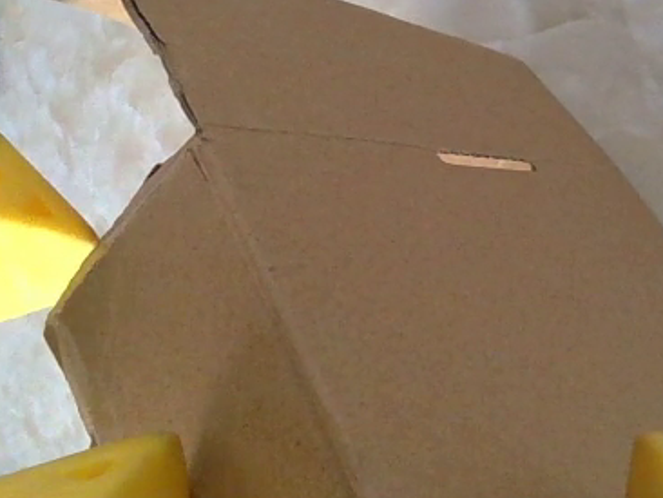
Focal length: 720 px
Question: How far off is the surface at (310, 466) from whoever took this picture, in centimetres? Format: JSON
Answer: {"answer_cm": 8.5}

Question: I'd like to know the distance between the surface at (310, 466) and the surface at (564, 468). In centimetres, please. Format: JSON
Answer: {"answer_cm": 3.9}

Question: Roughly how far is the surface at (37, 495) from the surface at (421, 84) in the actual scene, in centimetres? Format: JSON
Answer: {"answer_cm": 11.7}

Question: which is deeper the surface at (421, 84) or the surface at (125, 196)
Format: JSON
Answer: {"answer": "surface at (125, 196)"}

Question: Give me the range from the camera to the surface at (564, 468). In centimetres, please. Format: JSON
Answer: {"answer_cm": 10.1}

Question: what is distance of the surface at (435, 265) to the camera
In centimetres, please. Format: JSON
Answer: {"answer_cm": 11.5}

